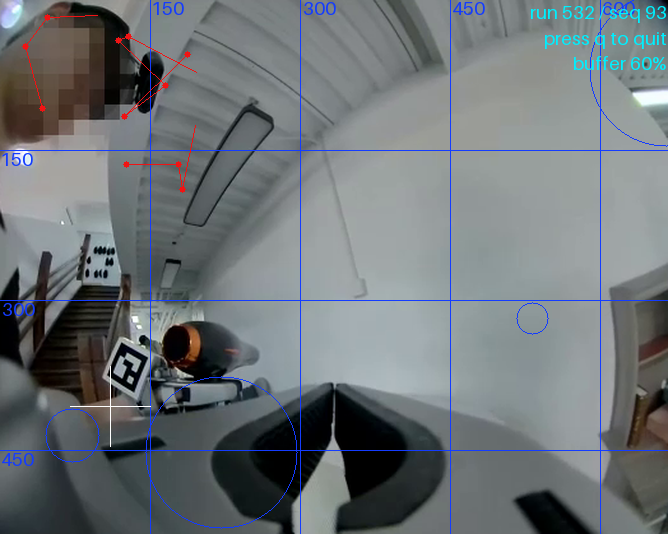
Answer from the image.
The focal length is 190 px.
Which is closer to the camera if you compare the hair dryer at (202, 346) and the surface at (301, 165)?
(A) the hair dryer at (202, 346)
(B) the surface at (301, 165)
(A) the hair dryer at (202, 346)
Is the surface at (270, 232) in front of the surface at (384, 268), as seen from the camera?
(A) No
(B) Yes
(A) No
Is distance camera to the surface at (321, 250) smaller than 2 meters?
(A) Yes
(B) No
(A) Yes
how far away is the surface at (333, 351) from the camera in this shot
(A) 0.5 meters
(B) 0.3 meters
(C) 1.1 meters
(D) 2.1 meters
(C) 1.1 meters
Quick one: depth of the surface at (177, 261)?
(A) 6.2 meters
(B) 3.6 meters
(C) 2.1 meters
(C) 2.1 meters
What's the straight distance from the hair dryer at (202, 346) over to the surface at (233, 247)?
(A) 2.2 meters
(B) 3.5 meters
(A) 2.2 meters
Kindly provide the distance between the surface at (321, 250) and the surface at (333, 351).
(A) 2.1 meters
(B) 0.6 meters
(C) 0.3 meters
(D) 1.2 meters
(B) 0.6 meters
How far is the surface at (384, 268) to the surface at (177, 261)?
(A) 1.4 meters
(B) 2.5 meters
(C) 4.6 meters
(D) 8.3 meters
(B) 2.5 meters
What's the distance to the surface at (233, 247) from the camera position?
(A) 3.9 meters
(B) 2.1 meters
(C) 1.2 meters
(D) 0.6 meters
(B) 2.1 meters
